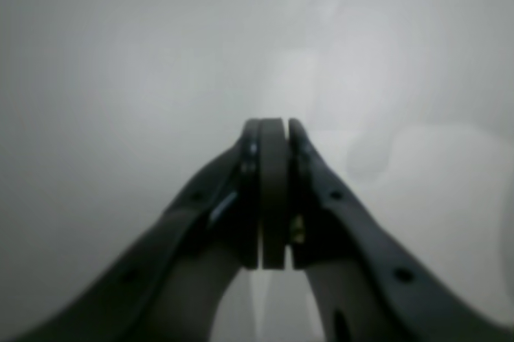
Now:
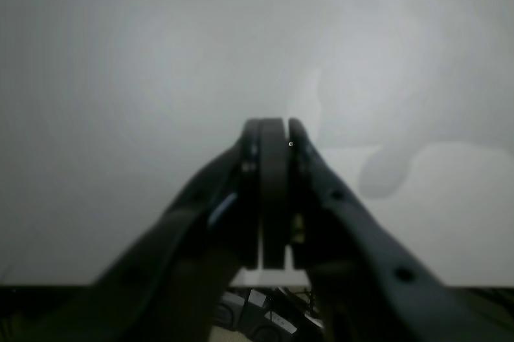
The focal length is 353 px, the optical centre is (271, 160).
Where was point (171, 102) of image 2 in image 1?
[93, 191]
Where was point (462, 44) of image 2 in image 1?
[378, 99]
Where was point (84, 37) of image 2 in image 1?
[2, 135]
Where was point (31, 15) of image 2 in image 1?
out of view
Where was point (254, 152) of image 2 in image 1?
on the gripper
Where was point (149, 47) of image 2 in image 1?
[67, 138]
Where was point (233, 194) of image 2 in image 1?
on the gripper
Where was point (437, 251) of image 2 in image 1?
hidden
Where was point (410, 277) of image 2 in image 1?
on the gripper
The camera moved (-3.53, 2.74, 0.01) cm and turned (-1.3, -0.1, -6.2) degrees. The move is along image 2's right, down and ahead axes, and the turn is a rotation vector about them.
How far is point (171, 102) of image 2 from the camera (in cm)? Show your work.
Same point in image 1: (93, 191)
Lens distortion: small
With the camera's turn undone = (93, 191) rotated by (1.3, 0.1, 6.2) degrees = (92, 164)
Parallax in x = 92 - 171 = -79 px
Pixels from centre = 92 - 271 = -179 px
Depth = (focal length × move right - pixels from centre × move ahead) / parallax = (353 × (-3.53) - (-179) × 0.01) / (-79) = (-1246.09 - (-1.79)) / (-79) = -1244.3 / (-79) = 15.8 cm
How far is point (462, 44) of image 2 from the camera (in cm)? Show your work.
Same point in image 1: (378, 99)
Lens distortion: small
With the camera's turn undone = (378, 99) rotated by (1.3, 0.1, 6.2) degrees = (386, 103)
Parallax in x = 386 - 462 = -76 px
Pixels from centre = 386 - 271 = 115 px
Depth = (focal length × move right - pixels from centre × move ahead) / parallax = (353 × (-3.53) - 115 × 0.01) / (-76) = (-1246.09 - 1.15) / (-76) = -1247.24 / (-76) = 16.4 cm
